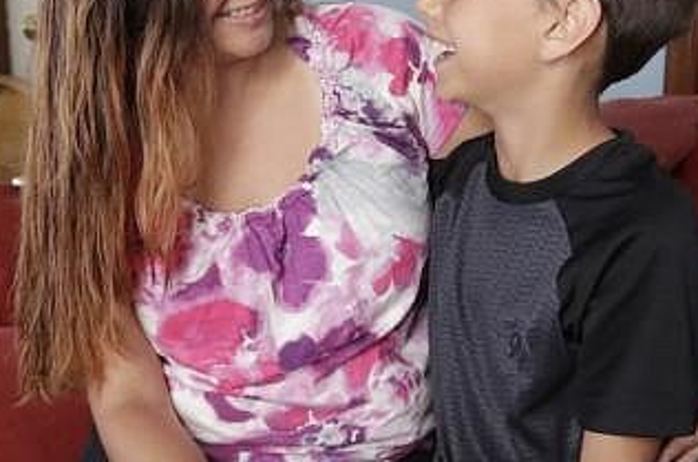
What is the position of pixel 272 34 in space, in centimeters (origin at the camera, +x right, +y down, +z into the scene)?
(-7, -19, 120)

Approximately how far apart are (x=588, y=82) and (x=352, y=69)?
285 mm

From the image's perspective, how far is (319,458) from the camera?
1149 mm

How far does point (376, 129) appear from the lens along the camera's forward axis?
3.86 ft

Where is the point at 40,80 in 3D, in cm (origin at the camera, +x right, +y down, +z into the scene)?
(-27, -13, 108)

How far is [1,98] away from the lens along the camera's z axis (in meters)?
2.64

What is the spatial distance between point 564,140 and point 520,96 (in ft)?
0.17

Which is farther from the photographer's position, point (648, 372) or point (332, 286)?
point (332, 286)

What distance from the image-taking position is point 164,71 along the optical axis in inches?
41.9

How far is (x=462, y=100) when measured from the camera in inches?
42.2

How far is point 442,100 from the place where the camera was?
47.2 inches

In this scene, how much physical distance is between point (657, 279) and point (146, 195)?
46 cm

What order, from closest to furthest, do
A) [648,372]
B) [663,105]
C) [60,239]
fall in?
[648,372] → [60,239] → [663,105]

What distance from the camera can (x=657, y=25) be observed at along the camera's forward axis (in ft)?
3.28

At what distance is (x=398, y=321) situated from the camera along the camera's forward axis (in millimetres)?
1149

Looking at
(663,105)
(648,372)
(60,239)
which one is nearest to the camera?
(648,372)

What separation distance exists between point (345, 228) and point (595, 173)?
0.26m

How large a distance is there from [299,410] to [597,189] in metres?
0.37

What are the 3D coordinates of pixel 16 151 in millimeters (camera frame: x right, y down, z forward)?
(-713, -170, 2628)

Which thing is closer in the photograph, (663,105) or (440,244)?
(440,244)

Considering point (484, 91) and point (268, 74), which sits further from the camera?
point (268, 74)

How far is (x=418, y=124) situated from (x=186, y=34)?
0.85 feet

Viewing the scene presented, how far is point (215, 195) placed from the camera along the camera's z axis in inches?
45.7
